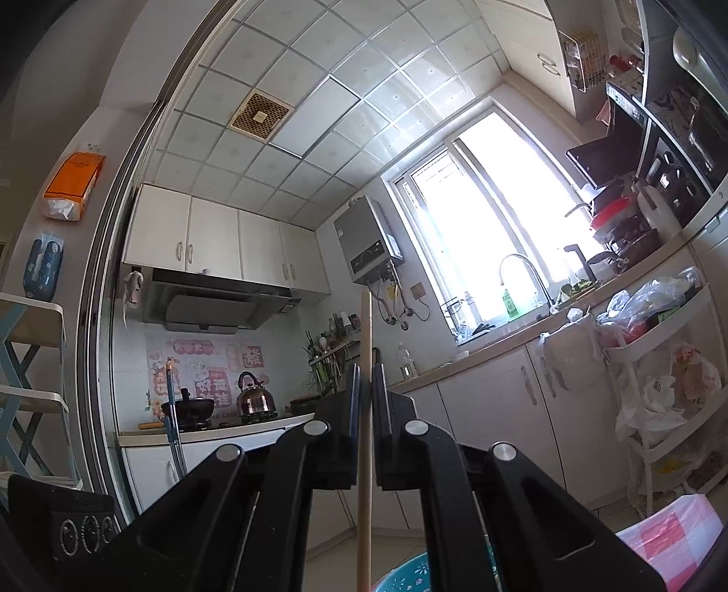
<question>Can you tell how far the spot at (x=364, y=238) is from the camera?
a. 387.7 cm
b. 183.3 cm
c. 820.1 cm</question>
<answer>b. 183.3 cm</answer>
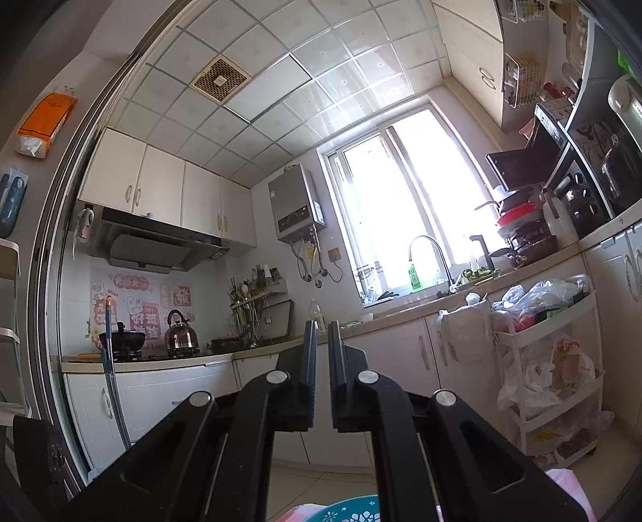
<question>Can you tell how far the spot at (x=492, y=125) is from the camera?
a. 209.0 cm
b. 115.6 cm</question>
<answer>b. 115.6 cm</answer>
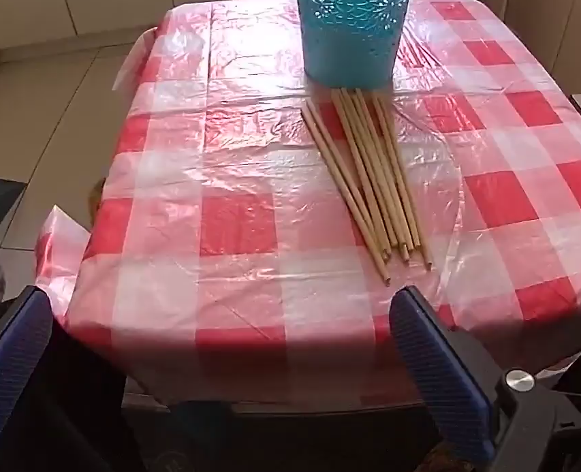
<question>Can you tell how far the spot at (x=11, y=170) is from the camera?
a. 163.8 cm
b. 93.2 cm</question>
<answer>b. 93.2 cm</answer>
